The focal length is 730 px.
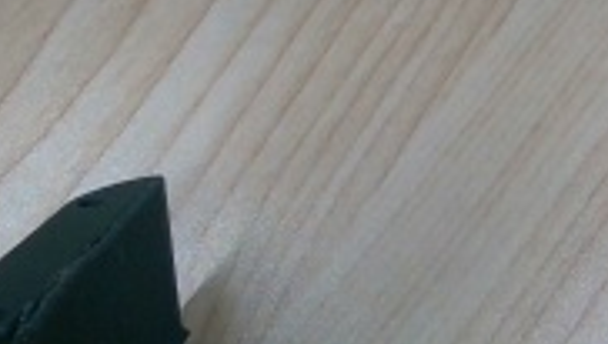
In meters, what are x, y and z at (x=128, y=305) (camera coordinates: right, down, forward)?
(-0.019, 0.015, 0.082)

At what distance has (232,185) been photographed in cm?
11.5

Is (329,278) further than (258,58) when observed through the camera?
No

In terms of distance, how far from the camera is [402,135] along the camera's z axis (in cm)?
11.6

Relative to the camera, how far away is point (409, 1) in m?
0.129

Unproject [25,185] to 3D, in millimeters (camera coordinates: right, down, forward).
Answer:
(-43, 2, 119)

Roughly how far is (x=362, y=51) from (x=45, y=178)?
0.055 metres

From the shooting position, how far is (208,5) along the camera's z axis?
0.437 feet

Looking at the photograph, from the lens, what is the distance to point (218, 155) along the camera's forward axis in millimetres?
118

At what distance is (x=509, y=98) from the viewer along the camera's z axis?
117mm

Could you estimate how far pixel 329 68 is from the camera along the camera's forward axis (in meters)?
0.124

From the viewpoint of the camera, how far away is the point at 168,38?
130 mm

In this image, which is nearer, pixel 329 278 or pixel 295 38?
pixel 329 278

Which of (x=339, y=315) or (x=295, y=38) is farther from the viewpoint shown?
(x=295, y=38)

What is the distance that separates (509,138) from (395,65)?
23 mm

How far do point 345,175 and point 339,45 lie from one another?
25 millimetres

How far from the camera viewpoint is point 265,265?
10.8 centimetres

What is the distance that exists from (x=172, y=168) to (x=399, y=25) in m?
0.046

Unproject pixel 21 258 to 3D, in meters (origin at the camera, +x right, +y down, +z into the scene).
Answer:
(-0.028, 0.009, 0.075)
